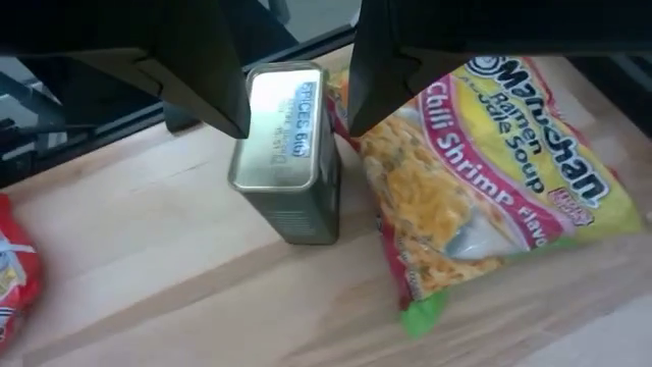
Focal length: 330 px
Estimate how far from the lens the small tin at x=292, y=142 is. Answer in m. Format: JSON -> {"value_m": 0.125}
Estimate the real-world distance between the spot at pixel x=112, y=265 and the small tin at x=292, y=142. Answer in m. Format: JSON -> {"value_m": 0.163}
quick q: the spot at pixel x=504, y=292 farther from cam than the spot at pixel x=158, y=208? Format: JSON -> {"value": false}
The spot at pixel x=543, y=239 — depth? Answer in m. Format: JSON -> {"value_m": 0.137}
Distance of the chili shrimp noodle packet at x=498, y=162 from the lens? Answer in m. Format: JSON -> {"value_m": 0.146}
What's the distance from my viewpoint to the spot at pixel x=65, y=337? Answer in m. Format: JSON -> {"value_m": 0.192}
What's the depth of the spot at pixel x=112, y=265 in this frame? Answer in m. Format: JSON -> {"value_m": 0.208}
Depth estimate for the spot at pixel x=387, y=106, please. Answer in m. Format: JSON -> {"value_m": 0.080}
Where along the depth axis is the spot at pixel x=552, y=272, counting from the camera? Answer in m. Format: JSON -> {"value_m": 0.159}
